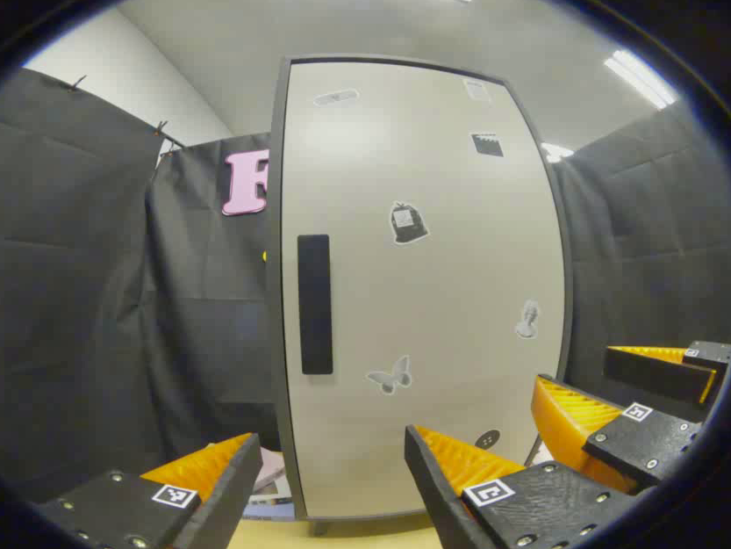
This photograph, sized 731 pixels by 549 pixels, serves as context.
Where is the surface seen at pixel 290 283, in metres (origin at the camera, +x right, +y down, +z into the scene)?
(-0.078, 0.010, 0.287)

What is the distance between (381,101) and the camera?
32.0 centimetres

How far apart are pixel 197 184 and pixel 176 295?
1.741ft

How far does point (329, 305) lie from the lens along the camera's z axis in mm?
287

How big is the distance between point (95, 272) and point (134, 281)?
0.175m

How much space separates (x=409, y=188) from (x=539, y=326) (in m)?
0.254

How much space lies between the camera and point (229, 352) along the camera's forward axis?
2.638 feet

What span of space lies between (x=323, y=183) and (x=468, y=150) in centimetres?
20.0

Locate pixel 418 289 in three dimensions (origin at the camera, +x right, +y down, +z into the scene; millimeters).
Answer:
(57, 18, 298)

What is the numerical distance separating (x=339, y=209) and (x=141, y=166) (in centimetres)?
111.9

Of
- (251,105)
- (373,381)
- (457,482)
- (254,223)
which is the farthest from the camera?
(251,105)

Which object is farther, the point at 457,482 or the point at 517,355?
the point at 517,355

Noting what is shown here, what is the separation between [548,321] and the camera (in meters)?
0.311

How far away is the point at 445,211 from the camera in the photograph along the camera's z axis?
31.0cm

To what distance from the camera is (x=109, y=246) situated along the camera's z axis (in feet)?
2.132

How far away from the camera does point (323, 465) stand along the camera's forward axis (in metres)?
0.277

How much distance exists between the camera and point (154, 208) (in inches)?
33.38

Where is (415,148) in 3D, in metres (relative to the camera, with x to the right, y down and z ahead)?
(0.067, -0.177, 0.315)

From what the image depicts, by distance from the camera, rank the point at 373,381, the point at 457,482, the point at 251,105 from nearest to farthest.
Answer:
the point at 457,482, the point at 373,381, the point at 251,105

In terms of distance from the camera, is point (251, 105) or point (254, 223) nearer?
point (254, 223)

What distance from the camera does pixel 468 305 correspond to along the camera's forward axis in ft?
0.995

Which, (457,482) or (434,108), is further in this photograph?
(434,108)

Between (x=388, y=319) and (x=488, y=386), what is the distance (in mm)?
166
